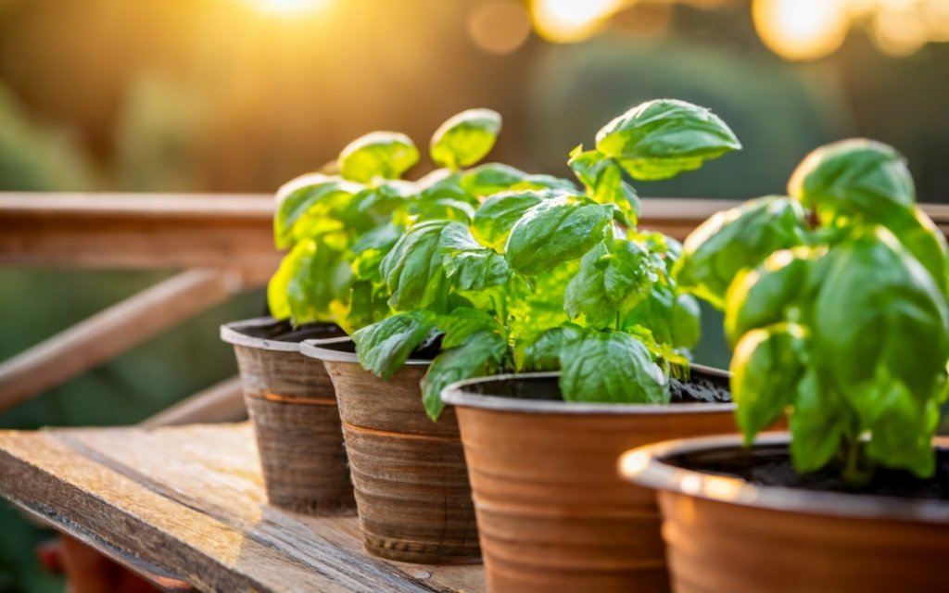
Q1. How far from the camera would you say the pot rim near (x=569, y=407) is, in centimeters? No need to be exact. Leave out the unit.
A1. 86

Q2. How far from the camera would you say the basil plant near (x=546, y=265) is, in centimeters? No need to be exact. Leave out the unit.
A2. 95

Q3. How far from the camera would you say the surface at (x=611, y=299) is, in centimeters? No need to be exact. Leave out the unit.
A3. 95

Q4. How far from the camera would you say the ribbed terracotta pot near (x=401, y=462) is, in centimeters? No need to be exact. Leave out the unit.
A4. 109

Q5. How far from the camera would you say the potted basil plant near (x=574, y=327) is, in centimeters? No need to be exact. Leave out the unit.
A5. 99

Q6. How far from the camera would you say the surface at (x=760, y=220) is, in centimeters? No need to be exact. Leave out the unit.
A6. 81

